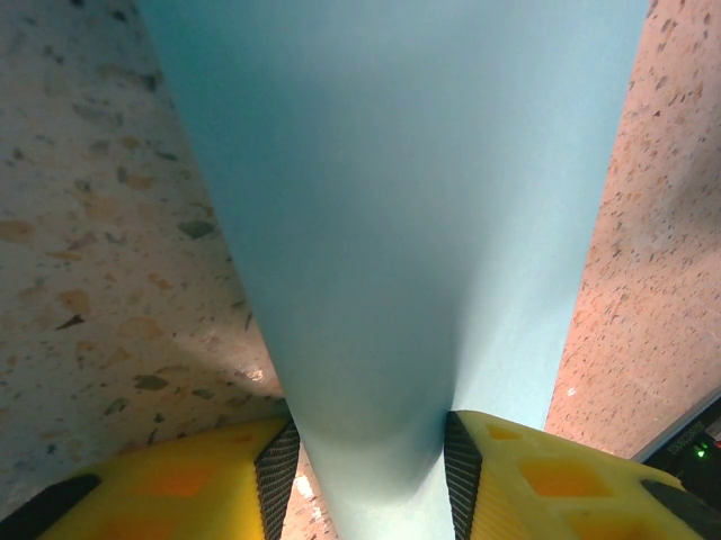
* **pixel (514,268) camera depth (cm):** 10
* **camera proximity pixel (277,218) vs pixel (675,267):** pixel (277,218)
* **range pixel (302,234) to pixel (675,267) (cm):** 16
* **pixel (533,442) camera depth (cm):** 7
* **pixel (251,321) distance from lens (cm):** 7
* **viewer distance to pixel (595,354) (cm):** 17
* **sensor-to-pixel (302,234) distance (cm):** 7
